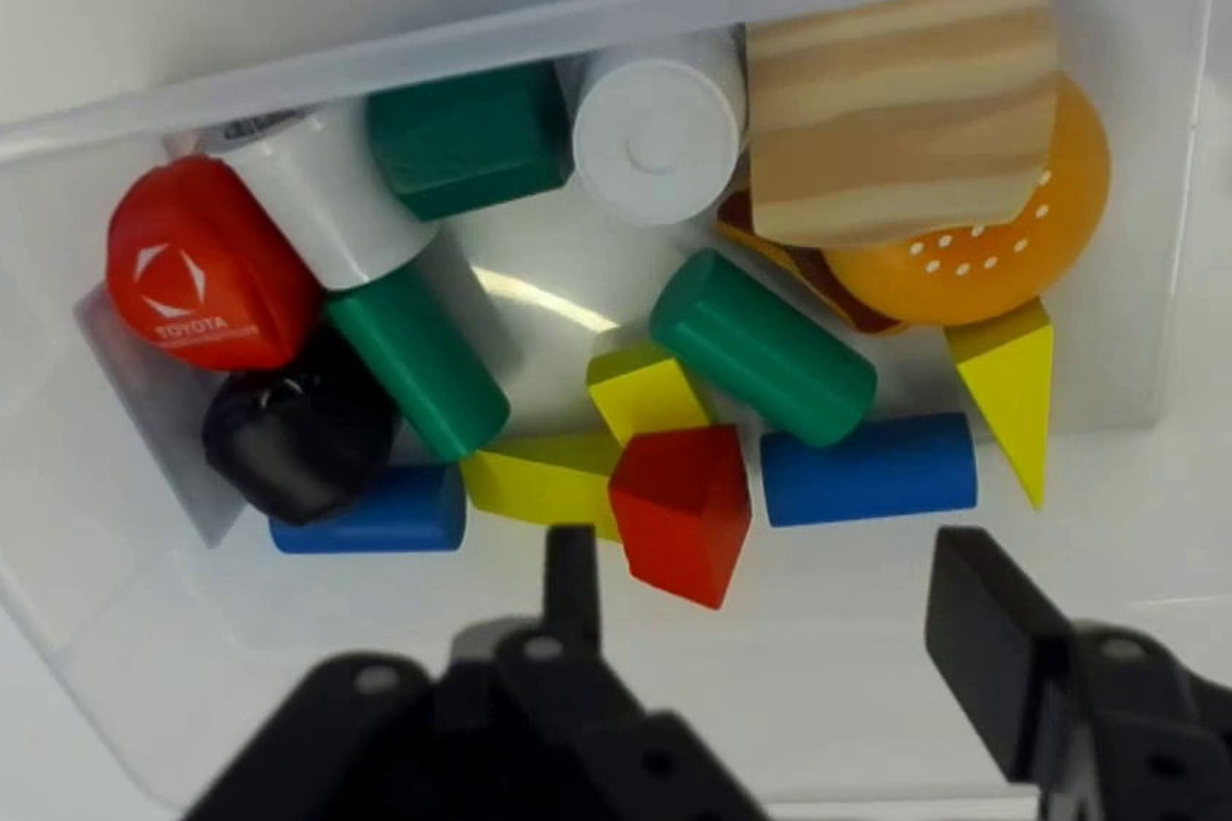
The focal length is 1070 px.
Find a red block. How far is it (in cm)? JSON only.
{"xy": [683, 513], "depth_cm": 28.7}
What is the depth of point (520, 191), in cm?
25.1
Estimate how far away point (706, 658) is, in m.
0.364
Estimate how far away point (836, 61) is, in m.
0.225
